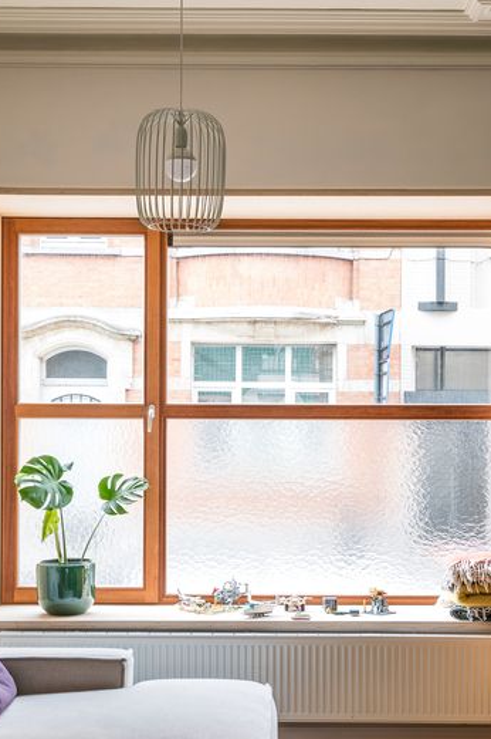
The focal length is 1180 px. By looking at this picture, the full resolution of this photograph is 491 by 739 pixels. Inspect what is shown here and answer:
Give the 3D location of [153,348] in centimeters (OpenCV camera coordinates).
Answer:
(-43, -10, 561)

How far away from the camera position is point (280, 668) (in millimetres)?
5036

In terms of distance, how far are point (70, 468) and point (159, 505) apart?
1.49 feet

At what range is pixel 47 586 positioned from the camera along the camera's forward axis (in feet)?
17.0

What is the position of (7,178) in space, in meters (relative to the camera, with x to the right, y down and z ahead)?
(-1.01, -0.81, 5.08)

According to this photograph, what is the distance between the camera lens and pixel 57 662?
14.8 ft

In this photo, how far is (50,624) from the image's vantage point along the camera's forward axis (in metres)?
5.08

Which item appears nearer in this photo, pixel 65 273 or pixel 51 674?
pixel 51 674

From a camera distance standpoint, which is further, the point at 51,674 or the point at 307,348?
the point at 307,348

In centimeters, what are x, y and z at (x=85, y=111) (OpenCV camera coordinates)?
(-68, -110, 507)

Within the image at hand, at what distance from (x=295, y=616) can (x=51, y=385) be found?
5.18ft

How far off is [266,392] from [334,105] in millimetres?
1394

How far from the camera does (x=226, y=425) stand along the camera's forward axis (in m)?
5.60

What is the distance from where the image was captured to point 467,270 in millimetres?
5603

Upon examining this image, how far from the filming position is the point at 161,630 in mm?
5108

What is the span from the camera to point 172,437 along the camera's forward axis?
559 cm

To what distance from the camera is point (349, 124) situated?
5030 mm

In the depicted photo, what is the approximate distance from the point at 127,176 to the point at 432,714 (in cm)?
263

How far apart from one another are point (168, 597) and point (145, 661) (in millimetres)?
548

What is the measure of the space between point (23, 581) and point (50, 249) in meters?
1.57

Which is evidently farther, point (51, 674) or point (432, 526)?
point (432, 526)
